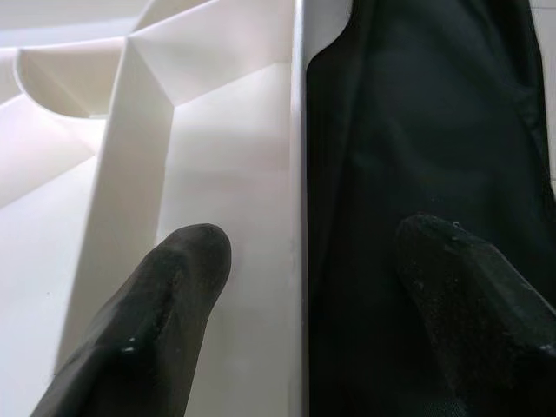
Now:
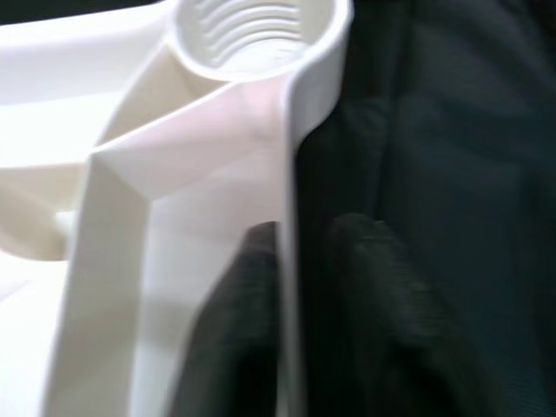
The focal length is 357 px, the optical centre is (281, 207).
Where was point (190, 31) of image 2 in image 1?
out of view
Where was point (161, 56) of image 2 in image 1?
out of view
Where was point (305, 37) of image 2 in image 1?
out of view
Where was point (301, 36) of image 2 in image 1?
out of view
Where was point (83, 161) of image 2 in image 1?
[119, 46]
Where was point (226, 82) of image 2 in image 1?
out of view
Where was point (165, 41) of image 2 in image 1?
out of view
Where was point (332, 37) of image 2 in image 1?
out of view
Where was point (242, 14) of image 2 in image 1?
out of view
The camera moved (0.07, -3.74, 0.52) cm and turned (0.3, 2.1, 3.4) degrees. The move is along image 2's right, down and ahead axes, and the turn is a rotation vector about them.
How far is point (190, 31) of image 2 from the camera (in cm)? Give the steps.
In image 1: out of view, so can't triangulate
Depth by eye ≈ 13.4 cm
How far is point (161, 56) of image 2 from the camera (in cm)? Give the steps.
In image 1: out of view, so can't triangulate
Depth by eye ≈ 13.1 cm
